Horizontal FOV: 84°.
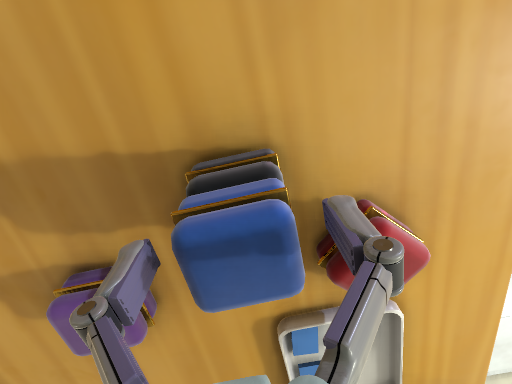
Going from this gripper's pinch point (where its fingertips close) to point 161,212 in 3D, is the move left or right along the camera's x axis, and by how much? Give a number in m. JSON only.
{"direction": "left", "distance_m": 0.054}

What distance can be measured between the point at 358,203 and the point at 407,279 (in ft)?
0.177

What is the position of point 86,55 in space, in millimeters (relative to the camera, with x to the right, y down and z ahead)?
(-87, -70, 146)

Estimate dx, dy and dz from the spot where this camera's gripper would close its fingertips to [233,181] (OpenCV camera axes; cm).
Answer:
(-0.3, -2.6, 1.3)

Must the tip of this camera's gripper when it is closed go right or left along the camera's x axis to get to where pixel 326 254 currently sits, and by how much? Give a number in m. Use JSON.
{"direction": "right", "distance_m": 0.054}

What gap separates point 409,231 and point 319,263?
6.0cm

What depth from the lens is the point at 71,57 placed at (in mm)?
146

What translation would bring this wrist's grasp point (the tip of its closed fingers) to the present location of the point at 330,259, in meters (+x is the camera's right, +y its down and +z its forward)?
(0.056, 0.022, 0.053)

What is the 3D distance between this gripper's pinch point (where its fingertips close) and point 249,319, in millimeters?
136

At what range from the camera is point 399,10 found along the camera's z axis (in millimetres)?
144

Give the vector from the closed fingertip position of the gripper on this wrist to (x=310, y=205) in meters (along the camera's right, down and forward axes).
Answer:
(0.045, -0.012, 0.063)

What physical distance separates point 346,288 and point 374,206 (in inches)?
2.13

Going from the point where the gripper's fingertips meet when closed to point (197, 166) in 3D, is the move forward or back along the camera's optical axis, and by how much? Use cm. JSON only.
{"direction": "forward", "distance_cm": 3.5}

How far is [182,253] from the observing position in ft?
0.362

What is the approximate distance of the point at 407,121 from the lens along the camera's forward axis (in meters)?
0.169

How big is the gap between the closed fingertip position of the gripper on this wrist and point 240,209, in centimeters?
2.0

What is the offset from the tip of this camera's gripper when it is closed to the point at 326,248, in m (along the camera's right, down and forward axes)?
(0.055, 0.017, 0.062)

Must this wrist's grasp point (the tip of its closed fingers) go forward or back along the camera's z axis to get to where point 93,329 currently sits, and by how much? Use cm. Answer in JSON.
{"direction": "back", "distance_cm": 4.0}

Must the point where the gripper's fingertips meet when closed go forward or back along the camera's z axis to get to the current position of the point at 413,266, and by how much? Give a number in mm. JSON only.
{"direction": "forward", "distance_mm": 41}

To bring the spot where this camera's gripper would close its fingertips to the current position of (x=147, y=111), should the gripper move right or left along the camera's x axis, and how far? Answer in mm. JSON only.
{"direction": "left", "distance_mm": 53}
